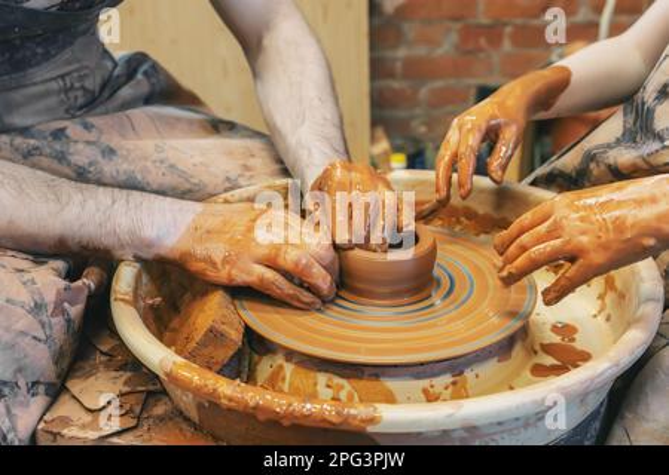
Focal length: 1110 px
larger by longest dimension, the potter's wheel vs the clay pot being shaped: the potter's wheel
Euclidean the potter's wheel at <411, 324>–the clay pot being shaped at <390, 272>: 5.6cm
